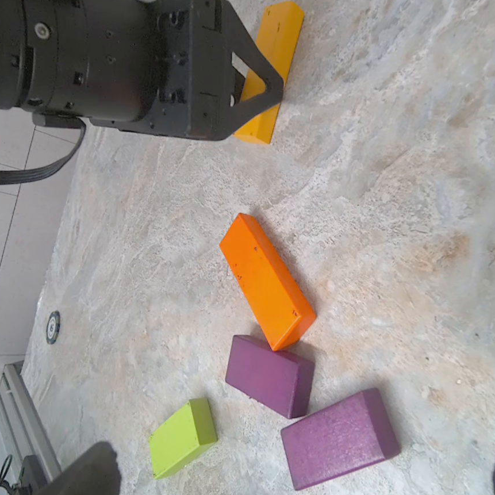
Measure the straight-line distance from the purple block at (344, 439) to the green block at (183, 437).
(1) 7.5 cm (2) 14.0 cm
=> 2
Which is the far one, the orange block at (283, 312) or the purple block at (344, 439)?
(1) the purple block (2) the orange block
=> 2
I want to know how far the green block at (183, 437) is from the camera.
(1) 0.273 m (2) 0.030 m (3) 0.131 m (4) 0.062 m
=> 1
